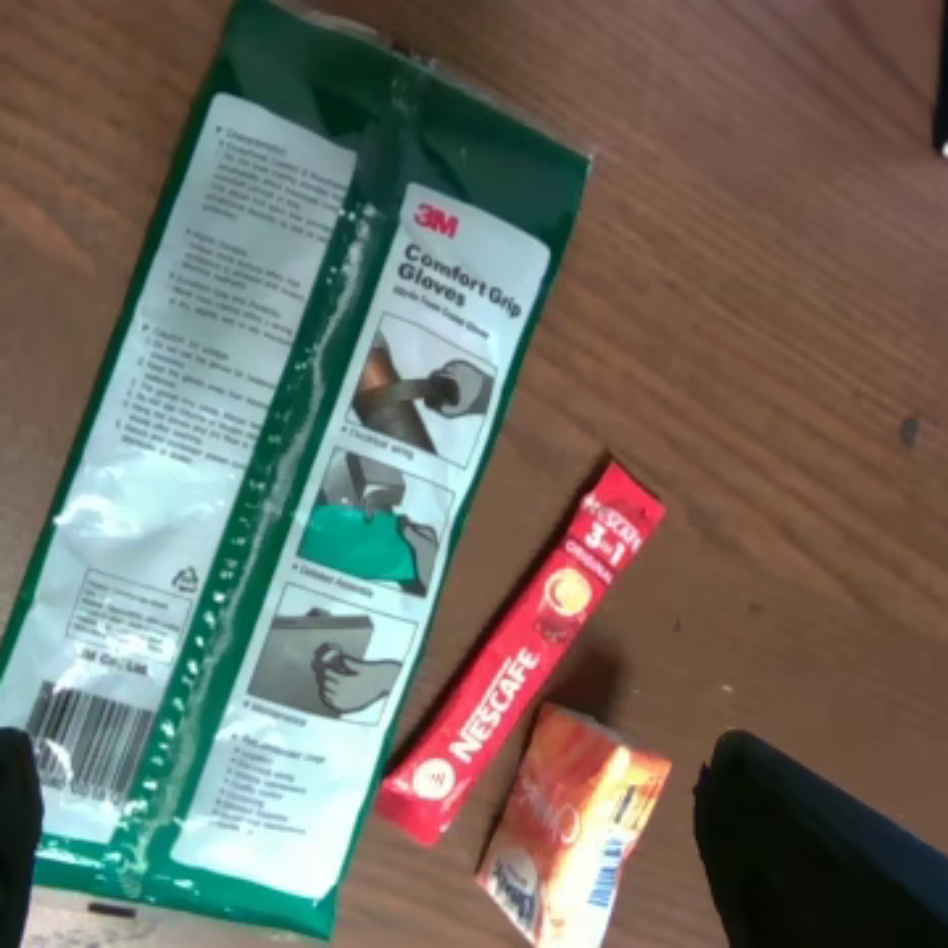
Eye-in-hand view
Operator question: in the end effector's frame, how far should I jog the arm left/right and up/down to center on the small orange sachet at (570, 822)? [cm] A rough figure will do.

Move the gripper 7 centimeters to the right and 16 centimeters down.

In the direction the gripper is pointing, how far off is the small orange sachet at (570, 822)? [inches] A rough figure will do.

About 5 inches, forward only.

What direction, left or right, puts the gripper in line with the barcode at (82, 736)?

Left, as far as I can tell.

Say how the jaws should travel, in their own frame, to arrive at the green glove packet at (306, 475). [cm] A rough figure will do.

The fingertips will meet the green glove packet at (306, 475) after a gripper-frame move of 2 centimeters to the left, 5 centimeters down and 18 centimeters forward.

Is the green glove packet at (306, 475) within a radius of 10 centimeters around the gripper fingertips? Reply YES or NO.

NO

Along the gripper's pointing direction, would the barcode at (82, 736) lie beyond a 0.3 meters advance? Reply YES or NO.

NO

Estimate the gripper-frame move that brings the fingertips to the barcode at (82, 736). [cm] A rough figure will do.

Measured from the fingertips in the end effector's frame, the barcode at (82, 736) lies 9 centimeters to the left, 12 centimeters down and 13 centimeters forward.

